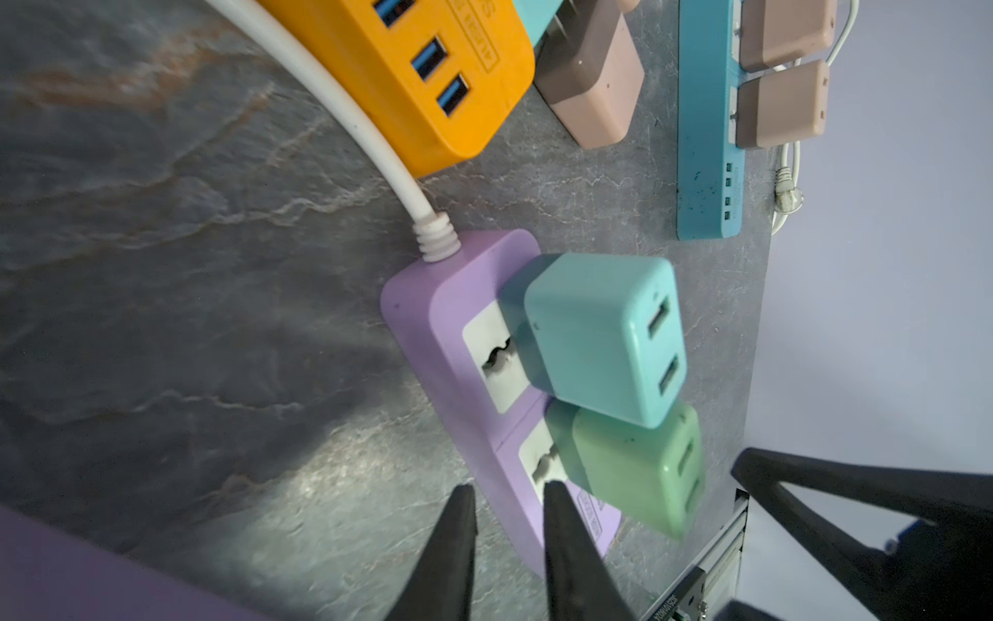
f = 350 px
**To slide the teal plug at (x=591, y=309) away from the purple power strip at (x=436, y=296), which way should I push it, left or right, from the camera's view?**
right

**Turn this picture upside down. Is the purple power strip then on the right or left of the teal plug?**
right

